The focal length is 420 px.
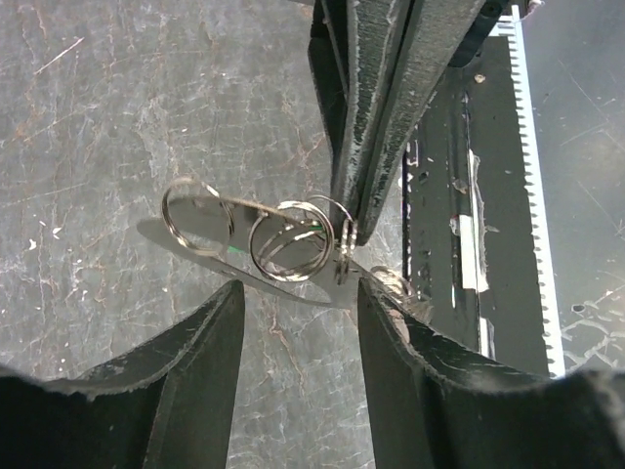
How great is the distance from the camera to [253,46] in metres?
0.473

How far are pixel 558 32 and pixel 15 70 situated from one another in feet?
2.004

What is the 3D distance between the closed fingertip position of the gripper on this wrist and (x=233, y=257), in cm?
24.3

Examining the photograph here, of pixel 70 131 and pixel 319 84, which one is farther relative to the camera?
pixel 70 131

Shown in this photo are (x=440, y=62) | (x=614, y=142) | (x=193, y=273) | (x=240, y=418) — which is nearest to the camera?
(x=440, y=62)

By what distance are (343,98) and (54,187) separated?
0.385 meters

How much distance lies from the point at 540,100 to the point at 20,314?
54.4cm

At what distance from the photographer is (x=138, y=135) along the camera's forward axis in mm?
434

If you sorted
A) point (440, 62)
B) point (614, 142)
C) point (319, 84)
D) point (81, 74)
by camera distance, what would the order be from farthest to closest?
point (81, 74) → point (614, 142) → point (319, 84) → point (440, 62)

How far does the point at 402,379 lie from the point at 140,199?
1.250ft

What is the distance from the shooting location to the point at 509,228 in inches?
15.29

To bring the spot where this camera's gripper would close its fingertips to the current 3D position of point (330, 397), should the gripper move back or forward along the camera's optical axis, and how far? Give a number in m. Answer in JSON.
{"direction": "forward", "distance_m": 0.194}

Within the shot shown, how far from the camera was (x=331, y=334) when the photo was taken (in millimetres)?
360

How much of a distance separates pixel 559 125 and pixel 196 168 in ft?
1.201

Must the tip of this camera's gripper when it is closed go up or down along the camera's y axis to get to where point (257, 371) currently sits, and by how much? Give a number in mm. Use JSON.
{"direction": "down", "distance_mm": 96}

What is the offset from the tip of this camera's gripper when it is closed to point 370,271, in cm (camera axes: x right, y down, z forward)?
(5.6, 1.3, 22.7)

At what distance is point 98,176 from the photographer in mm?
419

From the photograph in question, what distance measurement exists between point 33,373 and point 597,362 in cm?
47.2

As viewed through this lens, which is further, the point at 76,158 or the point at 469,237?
the point at 76,158

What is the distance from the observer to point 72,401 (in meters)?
0.041

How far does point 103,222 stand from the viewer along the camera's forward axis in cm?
40.1

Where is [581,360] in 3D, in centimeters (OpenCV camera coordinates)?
(22.1, 10.3, 34.8)

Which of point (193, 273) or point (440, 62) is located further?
point (193, 273)

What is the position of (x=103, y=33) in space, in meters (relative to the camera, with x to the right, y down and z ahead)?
(-0.245, -0.234, 0.485)

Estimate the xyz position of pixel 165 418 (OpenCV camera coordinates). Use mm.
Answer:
(-23, 29, 66)

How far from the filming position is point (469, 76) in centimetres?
44.9

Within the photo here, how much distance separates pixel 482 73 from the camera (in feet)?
1.473
